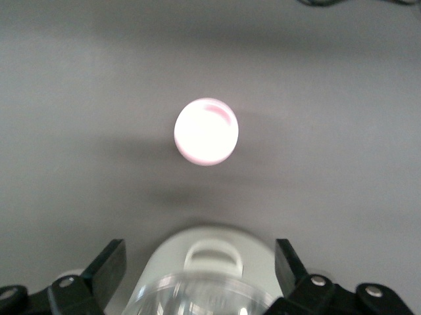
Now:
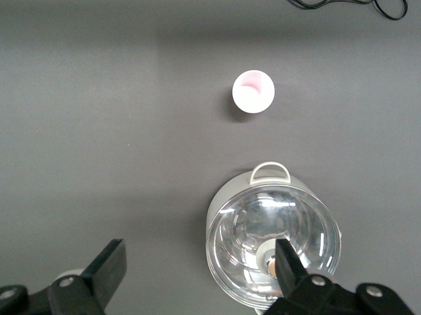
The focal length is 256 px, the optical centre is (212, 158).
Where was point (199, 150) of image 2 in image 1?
[143, 188]
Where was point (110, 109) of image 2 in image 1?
[33, 122]
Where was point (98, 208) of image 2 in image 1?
[18, 239]
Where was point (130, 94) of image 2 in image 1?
[58, 105]
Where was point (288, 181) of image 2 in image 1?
[238, 271]
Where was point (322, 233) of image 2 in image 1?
out of view
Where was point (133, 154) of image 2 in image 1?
[61, 182]
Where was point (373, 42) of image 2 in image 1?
[409, 67]
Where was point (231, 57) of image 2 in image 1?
[194, 68]
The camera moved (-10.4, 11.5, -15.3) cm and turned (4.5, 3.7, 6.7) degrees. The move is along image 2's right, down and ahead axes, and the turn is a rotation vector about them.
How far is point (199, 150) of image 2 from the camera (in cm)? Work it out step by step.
Match in image 1: (143, 188)
Lens distortion: small
With the camera's turn undone = (143, 188) rotated by (-4.5, -3.7, -6.7) degrees = (129, 219)
Disparity in x = 129 − 199 = -70 px
Pixels from centre = 129 − 212 = -83 px
Depth = (focal length × move right − pixels from centre × move ahead) / disparity = (256 × (-10.4) − (-83) × (-15.3)) / (-70) = (-2662.4 − 1269.9) / (-70) = -3932.3 / (-70) = 56.2 cm
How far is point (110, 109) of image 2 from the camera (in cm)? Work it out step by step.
Match in image 1: (33, 122)
Lens distortion: small
With the camera's turn undone = (33, 122) rotated by (-4.5, -3.7, -6.7) degrees = (6, 164)
Disparity in x = 6 − 110 = -104 px
Pixels from centre = 6 − 212 = -206 px
Depth = (focal length × move right − pixels from centre × move ahead) / disparity = (256 × (-10.4) − (-206) × (-15.3)) / (-104) = (-2662.4 − 3151.8) / (-104) = -5814.2 / (-104) = 55.9 cm
